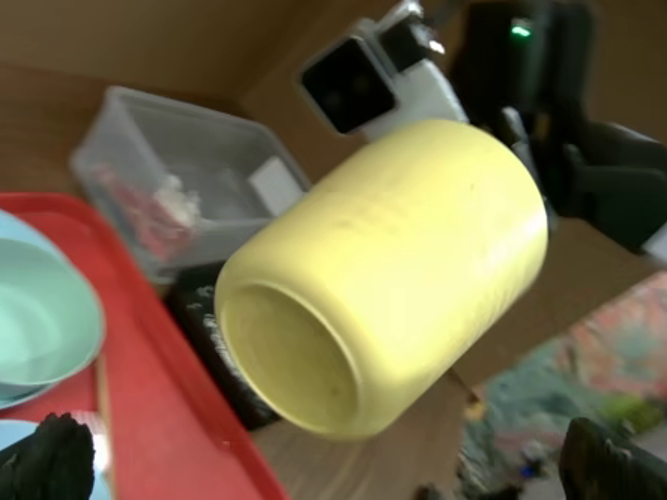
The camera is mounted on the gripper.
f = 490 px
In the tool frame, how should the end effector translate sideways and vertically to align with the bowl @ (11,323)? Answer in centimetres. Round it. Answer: Go 24 cm left and 13 cm down.
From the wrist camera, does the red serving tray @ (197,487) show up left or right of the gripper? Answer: From what I can see, left.
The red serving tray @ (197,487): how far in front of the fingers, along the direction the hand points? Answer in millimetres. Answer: 215 mm or so.
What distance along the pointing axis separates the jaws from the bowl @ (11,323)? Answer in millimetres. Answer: 241 mm more.
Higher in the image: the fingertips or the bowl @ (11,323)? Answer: In the image, the bowl @ (11,323) appears higher than the fingertips.
